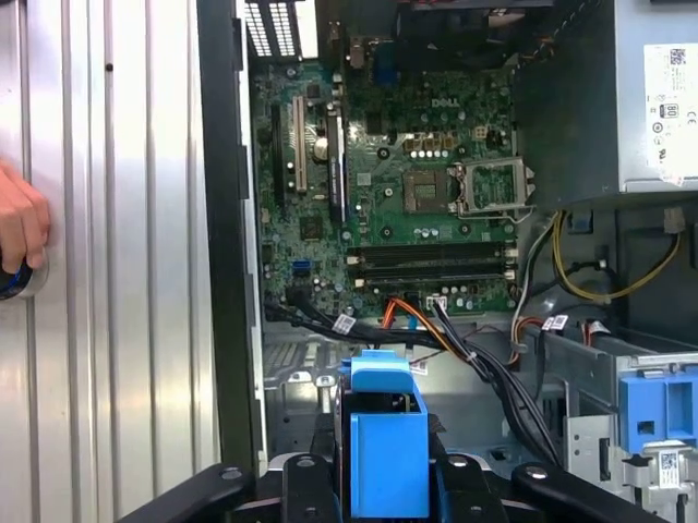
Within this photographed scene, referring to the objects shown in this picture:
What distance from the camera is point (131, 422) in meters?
0.431

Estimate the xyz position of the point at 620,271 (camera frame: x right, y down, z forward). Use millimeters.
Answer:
(271, 4, 426)

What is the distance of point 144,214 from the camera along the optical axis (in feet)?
1.407

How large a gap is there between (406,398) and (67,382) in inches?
16.87

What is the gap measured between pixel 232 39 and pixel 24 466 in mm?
453

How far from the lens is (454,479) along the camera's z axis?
0.104 meters

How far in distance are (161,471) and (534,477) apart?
0.428 meters

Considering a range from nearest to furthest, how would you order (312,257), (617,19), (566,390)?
(617,19), (566,390), (312,257)

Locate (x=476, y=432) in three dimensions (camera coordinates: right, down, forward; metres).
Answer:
(0.133, 0.169, 0.443)

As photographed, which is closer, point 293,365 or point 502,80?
point 293,365

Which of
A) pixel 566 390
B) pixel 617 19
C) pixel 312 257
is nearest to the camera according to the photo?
pixel 617 19

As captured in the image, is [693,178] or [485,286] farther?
[485,286]

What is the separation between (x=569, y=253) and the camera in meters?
0.433

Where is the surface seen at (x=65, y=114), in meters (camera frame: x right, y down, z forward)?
(-0.281, -0.153, 0.426)

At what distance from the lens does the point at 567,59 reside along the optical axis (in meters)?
0.333

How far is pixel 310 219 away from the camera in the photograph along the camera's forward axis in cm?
41.4

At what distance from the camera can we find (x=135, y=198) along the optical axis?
428 mm

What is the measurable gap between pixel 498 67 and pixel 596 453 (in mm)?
306

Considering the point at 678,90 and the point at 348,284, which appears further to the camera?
the point at 348,284

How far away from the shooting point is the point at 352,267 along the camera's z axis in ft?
1.345

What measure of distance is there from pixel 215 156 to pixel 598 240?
1.246 ft

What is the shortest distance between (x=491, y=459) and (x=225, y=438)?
0.954 ft

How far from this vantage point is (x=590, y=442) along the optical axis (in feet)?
0.908
